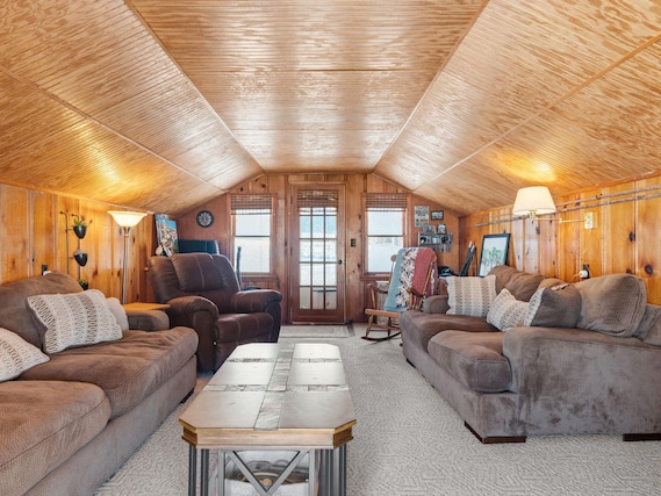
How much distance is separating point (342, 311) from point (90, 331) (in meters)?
4.31

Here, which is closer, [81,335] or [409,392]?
[81,335]

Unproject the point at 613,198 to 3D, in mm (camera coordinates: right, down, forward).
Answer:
(1958, -345, 3376)

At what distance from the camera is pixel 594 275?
3.60 metres

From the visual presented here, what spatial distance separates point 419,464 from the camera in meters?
2.42

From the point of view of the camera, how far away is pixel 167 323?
3669mm

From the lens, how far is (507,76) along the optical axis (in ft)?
9.11

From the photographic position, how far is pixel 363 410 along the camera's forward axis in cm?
320

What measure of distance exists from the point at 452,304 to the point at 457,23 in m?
2.56

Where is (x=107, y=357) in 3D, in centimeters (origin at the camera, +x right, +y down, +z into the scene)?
(-117, 57, 250)

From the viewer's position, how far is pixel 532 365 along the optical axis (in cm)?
268

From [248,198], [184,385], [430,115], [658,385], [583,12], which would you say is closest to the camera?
[583,12]

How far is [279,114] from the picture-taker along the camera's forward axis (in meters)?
4.12

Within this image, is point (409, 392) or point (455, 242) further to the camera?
point (455, 242)

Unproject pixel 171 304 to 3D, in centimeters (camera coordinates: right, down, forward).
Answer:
(-134, 48, 403)

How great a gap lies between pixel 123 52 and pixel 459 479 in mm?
2748

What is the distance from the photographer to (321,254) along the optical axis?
6.93 meters

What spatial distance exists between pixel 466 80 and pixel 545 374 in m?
1.83

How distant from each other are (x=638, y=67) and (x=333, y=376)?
6.51 feet

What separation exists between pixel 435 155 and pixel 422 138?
1.07ft

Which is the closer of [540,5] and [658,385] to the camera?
[540,5]

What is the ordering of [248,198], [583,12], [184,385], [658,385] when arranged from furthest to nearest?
[248,198], [184,385], [658,385], [583,12]

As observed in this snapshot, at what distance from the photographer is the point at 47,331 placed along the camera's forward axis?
271 centimetres
